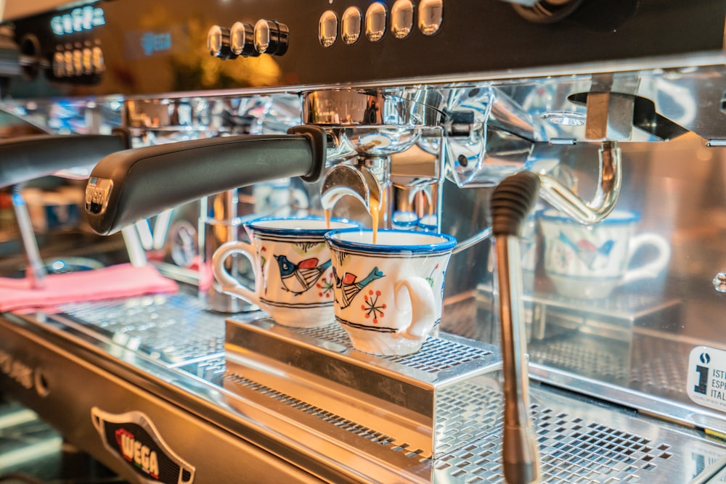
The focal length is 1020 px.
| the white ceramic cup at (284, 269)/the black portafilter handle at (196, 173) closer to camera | the black portafilter handle |
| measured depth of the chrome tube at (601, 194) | 62.1 centimeters |
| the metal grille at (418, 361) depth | 61.9 centimeters |
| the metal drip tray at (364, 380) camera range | 61.2 centimeters |
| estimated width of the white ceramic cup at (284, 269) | 7.1 centimeters |
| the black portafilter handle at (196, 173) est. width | 3.1 centimeters |
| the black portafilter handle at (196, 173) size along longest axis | 12.9 centimeters |
